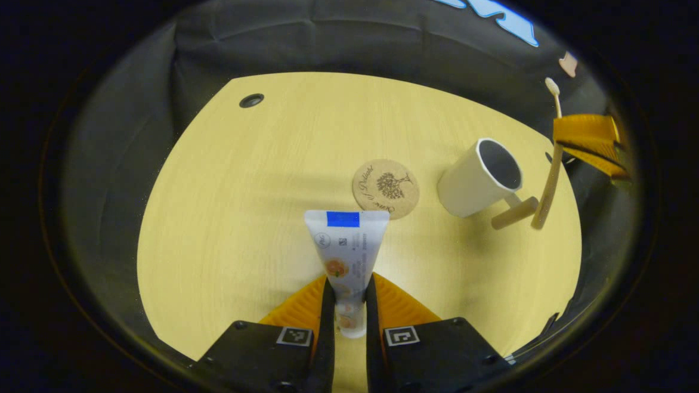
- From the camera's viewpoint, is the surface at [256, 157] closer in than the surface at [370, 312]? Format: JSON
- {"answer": false}
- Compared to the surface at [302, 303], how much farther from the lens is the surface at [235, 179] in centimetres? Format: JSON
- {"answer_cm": 12.4}
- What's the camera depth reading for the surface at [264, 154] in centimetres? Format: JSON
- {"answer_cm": 23.7}
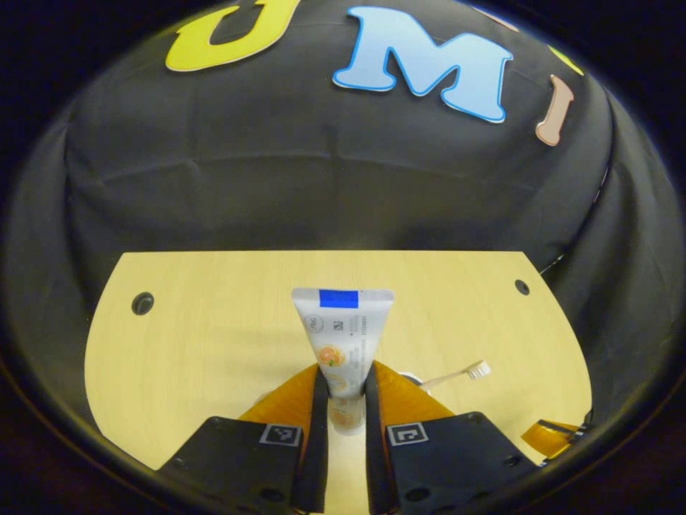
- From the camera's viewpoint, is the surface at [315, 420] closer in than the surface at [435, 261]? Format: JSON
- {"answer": true}
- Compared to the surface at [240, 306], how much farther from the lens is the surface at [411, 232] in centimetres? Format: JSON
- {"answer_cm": 23.1}
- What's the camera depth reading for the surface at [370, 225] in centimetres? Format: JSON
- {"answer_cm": 55.2}
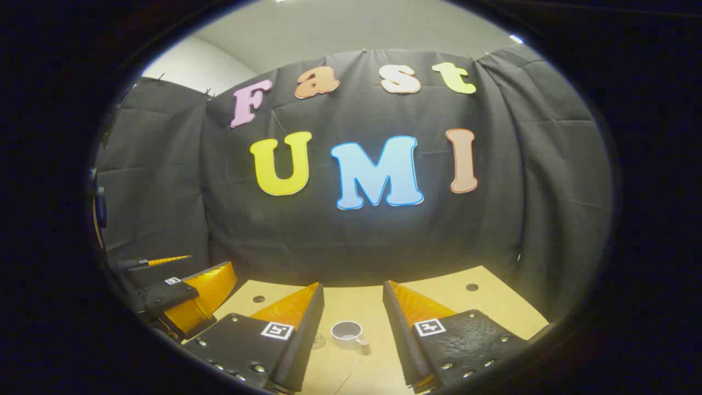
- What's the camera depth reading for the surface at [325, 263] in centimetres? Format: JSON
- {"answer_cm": 81.3}
